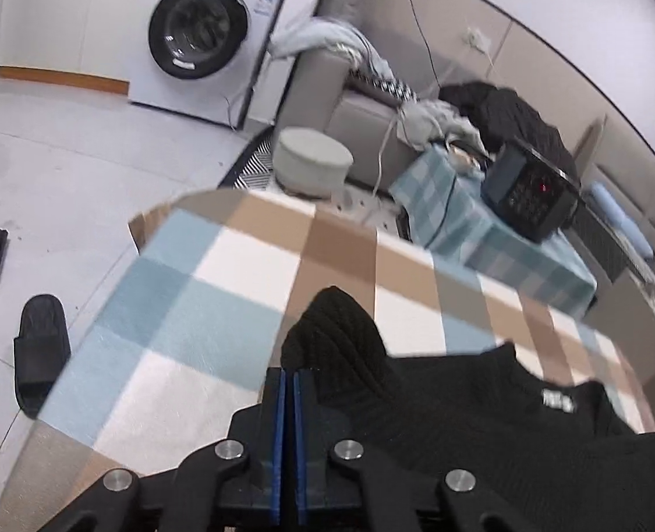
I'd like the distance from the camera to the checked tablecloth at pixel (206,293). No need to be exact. 22 centimetres.
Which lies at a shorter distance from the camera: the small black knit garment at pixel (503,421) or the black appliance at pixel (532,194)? The small black knit garment.
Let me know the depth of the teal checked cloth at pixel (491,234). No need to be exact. 90 centimetres.
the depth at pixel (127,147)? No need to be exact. 120 centimetres.
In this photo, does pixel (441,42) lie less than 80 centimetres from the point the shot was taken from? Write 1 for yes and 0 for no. 0
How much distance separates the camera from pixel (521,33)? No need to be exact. 167 centimetres.
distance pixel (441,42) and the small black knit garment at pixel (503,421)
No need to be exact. 217 centimetres.
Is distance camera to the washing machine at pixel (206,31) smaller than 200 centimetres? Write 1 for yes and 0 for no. 1
